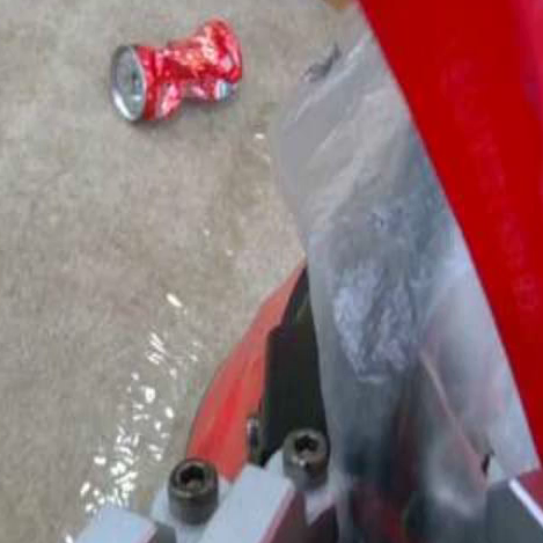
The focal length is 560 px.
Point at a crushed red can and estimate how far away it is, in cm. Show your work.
Position in the image: (176, 67)
Opposite edges: (110, 92), (241, 54)
Span in pixels = √((241 − 110)² + (92 − 54)²) = 136 px
Actual span ≈ 13.7 cm
Depth = focal length × actual span ÷ span in pixels = 560 × 13.7 ÷ 136 = 56.4 cm
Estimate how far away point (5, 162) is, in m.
0.49
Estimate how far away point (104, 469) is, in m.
0.42
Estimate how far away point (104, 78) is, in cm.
57.6
